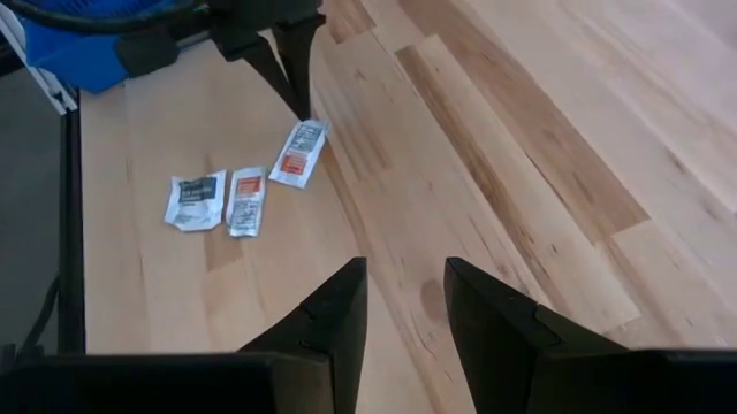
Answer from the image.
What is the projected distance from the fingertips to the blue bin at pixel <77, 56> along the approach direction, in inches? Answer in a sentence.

Along the tool axis, the blue bin at pixel <77, 56> sits beyond the tool tip by 11.3 in.

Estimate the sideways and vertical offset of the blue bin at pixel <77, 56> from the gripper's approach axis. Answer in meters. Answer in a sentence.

The in-plane displacement from the gripper axis to the blue bin at pixel <77, 56> amounts to 0.295 m to the left and 0.066 m up.

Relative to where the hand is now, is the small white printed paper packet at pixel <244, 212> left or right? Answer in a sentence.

To grasp the small white printed paper packet at pixel <244, 212>, the jaws have to slide left.

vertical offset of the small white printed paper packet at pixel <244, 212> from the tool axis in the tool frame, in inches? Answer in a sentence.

The up/down offset of the small white printed paper packet at pixel <244, 212> from the tool axis, in gripper coordinates, is 2.1 in down.

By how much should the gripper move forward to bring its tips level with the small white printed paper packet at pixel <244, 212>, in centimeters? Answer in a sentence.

The axial distance from the jaws to the small white printed paper packet at pixel <244, 212> is 18.3 cm.

